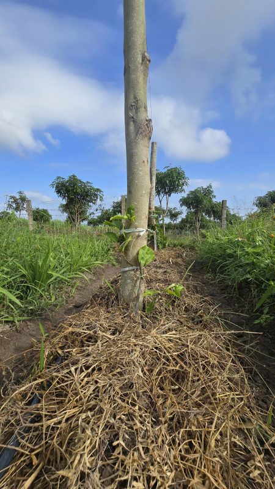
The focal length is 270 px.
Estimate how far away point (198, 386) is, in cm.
146.3
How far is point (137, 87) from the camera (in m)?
1.731
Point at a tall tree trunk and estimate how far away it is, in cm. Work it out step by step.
Position in the image: (153, 182)
Endpoints: (151, 225), (153, 141)
Apparent span = √((153 − 151)² + (225 − 141)²) = 84 px
True span ≈ 150.0 cm
Depth = focal length × true span / apparent span = 270 × 150.0 / 84 = 482.1 cm
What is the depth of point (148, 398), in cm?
140.4
